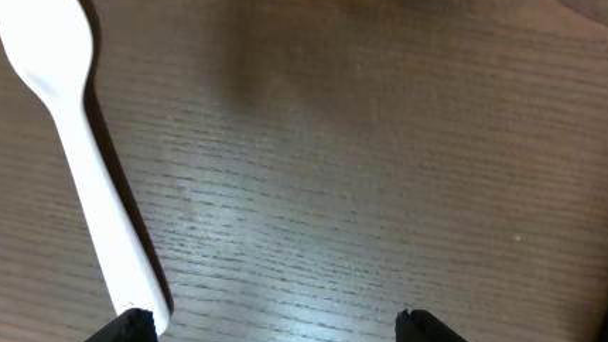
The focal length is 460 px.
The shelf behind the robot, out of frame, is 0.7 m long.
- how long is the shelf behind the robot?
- 0.7 m
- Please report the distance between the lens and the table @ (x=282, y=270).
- 19.6 centimeters
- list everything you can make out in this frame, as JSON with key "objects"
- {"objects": ["white spoon", "brown wood-grain surface", "two black gripper fingertips"]}
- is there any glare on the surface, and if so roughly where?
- yes, soft glare around lower middle
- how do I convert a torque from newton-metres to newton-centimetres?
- Multiply the newton-metre value by 100.
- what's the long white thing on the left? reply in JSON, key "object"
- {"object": "spoon"}
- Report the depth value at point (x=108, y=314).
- 19.7 centimeters
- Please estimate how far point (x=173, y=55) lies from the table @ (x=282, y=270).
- 9.9 centimeters
